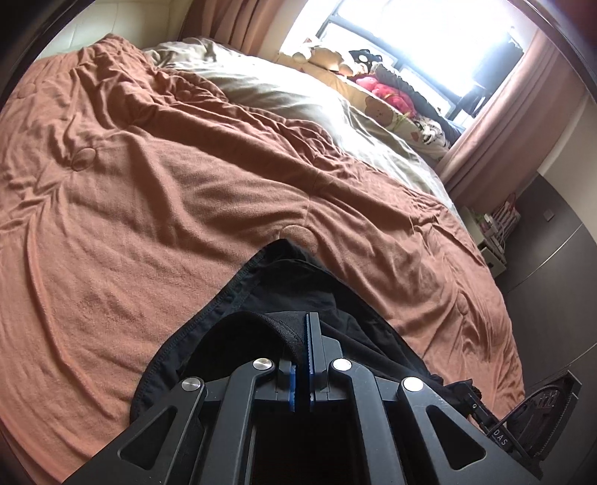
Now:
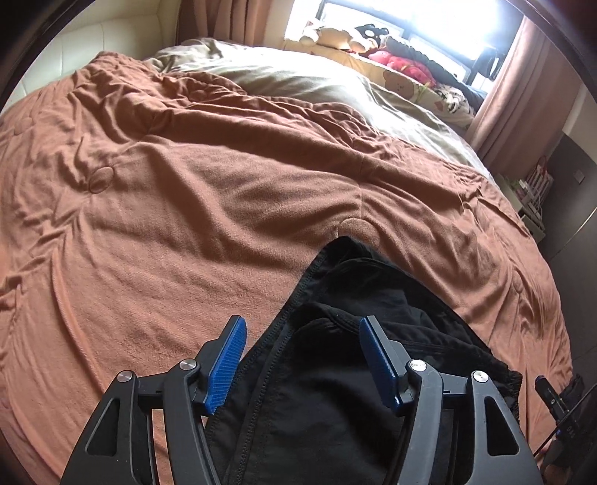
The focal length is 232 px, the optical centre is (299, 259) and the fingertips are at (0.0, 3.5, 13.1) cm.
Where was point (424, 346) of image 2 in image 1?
[349, 347]
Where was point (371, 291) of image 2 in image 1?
[302, 291]
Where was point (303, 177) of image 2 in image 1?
[257, 184]
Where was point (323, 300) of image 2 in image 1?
[254, 292]
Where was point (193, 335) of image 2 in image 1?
[139, 305]
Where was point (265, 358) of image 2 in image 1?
[196, 334]
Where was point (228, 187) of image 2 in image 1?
[190, 183]
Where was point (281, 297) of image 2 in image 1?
[219, 284]
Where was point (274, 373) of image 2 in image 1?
[202, 348]
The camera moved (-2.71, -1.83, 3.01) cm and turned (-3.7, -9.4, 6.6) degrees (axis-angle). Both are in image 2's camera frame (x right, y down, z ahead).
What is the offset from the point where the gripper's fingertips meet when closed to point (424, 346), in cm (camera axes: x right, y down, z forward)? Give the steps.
In image 1: (349, 347)
Lens distortion: too large to triangulate
Estimated depth ≈ 19.5 cm
Right of the camera ≈ 12.4 cm
Down from the camera ≈ 8.7 cm
From the fingertips = (right, down, depth) - fingertips = (12.4, 8.7, 19.5) - (0.0, 3.5, 13.1) = (12.4, 5.2, 6.4) cm
Between the fingers? no
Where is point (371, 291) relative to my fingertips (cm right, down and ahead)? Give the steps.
In image 1: (302, 291)
Lens distortion: too large to triangulate
Estimated depth ≈ 23.3 cm
Right of the camera ≈ 7.5 cm
Down from the camera ≈ 3.4 cm
From the fingertips = (right, down, depth) - fingertips = (7.5, 3.4, 23.3) - (0.0, 3.5, 13.1) = (7.5, -0.1, 10.2) cm
Between the fingers? no
